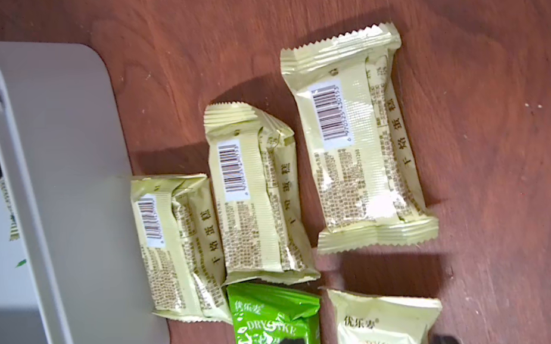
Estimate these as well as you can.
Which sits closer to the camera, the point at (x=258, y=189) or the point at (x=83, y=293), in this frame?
Closer: the point at (x=258, y=189)

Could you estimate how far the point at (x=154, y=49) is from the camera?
Estimated at 22.5 centimeters.

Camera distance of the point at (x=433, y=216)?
The point at (x=433, y=216) sits about 16.6 centimeters away.

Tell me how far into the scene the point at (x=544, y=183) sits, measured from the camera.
It's 14.0 centimeters away.

